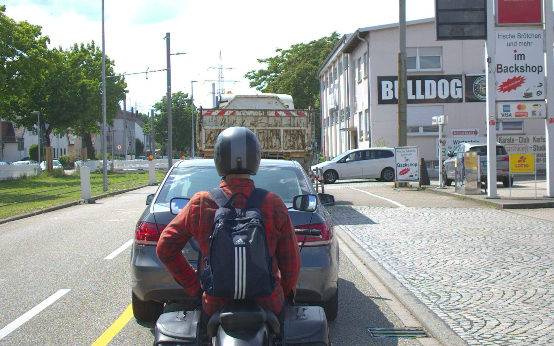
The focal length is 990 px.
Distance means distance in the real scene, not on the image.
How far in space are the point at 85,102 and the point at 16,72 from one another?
15718 millimetres

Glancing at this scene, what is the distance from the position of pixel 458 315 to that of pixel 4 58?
51.7 meters

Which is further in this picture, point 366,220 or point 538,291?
point 366,220

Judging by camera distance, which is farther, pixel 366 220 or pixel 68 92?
pixel 68 92

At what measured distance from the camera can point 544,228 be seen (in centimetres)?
1762

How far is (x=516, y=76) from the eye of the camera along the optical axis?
2557 cm

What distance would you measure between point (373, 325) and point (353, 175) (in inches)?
1474

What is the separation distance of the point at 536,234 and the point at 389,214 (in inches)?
256

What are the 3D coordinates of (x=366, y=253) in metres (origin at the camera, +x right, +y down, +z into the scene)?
(1.37, 1.26, 14.85)

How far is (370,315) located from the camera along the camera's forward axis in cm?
951

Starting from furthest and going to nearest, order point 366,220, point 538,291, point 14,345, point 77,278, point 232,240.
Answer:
point 366,220 → point 77,278 → point 538,291 → point 14,345 → point 232,240

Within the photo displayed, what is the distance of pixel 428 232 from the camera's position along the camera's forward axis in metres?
17.7

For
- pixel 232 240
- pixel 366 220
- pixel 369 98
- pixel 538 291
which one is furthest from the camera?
pixel 369 98

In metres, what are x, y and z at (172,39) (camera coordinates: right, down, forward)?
(-7.27, -9.18, 69.98)

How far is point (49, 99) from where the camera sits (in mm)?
73296

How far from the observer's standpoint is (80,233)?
18852 millimetres

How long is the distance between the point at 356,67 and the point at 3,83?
67.5ft

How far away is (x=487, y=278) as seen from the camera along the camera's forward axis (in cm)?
1150

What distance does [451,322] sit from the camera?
347 inches

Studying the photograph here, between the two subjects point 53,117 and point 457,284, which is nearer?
point 457,284

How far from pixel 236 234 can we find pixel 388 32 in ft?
150

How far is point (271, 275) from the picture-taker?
15.1ft

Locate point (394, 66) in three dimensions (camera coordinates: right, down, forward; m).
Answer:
(5.98, -5.11, 49.50)
